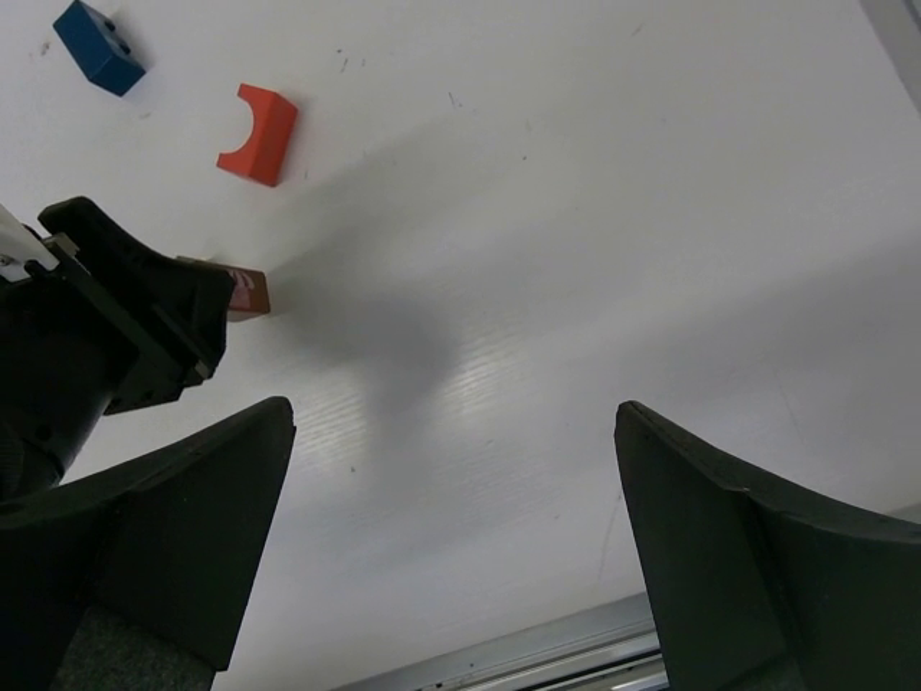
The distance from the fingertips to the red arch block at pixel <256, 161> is 305 millimetres.
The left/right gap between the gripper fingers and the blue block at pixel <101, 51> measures 270 millimetres left.
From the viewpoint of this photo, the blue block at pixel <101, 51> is 410 millimetres away.
